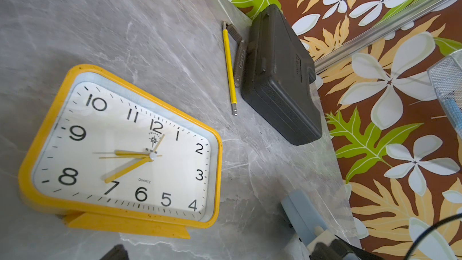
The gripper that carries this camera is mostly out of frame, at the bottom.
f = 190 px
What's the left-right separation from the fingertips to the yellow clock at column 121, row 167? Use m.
0.076 m left, approximately.
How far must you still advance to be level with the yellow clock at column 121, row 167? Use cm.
The yellow clock at column 121, row 167 is 6.5 cm ahead.
